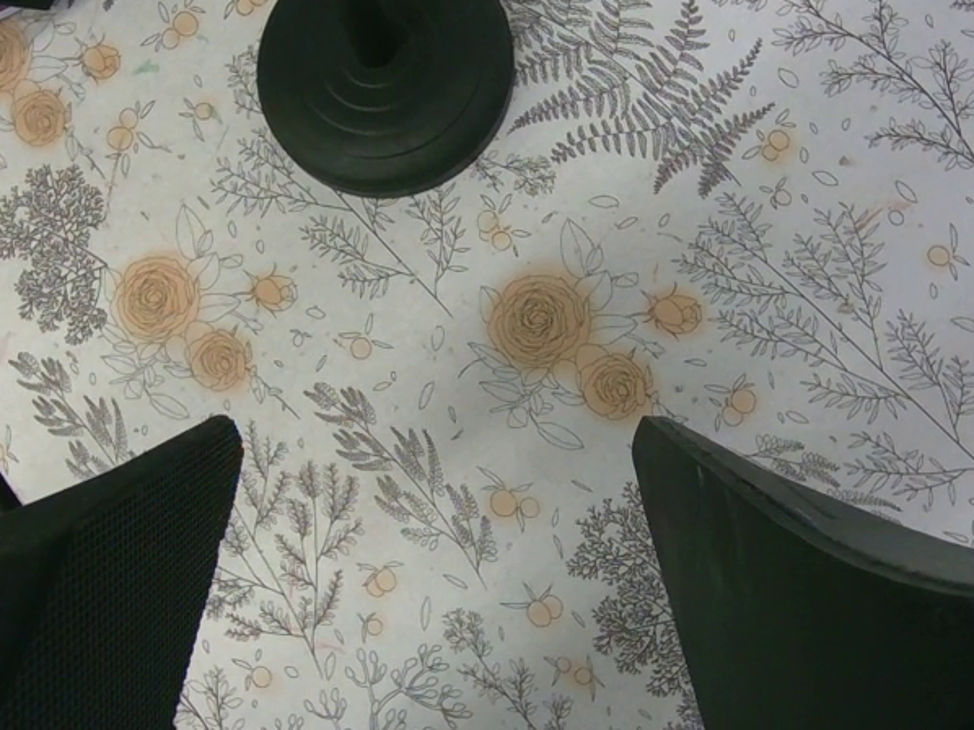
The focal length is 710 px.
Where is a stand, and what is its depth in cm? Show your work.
Position in the image: (385, 52)
Endpoints: (258, 72), (513, 72)
Apparent span = 513 - 258 = 255 px
Physical span ≈ 11.0 cm
Distance from the camera = focal length × physical span / apparent span = 710 × 11.0 / 255 = 30.6 cm
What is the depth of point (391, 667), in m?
0.30
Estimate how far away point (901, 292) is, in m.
0.28
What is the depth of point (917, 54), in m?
0.29
